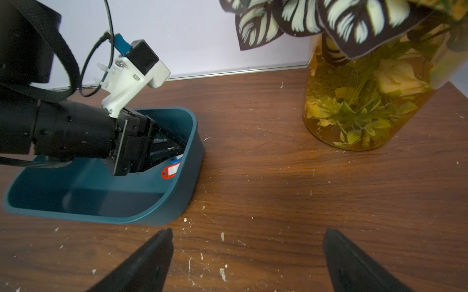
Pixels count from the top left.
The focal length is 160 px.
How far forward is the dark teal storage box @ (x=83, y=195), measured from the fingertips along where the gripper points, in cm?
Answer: ~14.9 cm
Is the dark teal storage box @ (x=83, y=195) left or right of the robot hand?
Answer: left
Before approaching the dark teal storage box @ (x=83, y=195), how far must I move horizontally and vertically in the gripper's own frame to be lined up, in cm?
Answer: left by 26.8 cm, down by 10.5 cm
